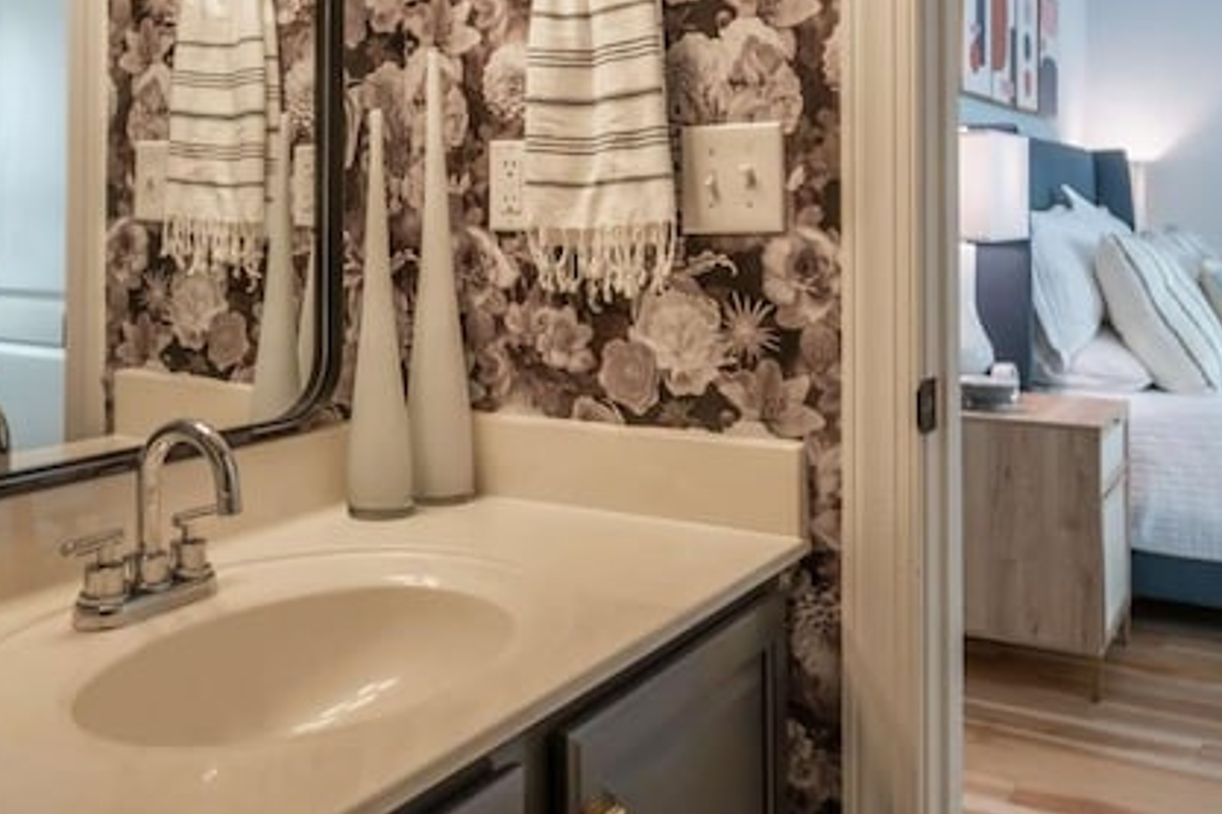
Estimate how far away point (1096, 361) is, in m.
4.023
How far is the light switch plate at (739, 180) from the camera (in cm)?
157.4
